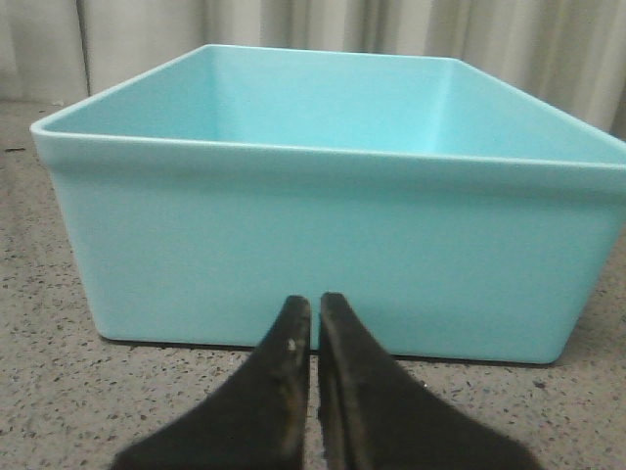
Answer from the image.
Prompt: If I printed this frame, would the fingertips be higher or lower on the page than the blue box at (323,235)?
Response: lower

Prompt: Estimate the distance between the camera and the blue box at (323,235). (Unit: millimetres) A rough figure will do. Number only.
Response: 194

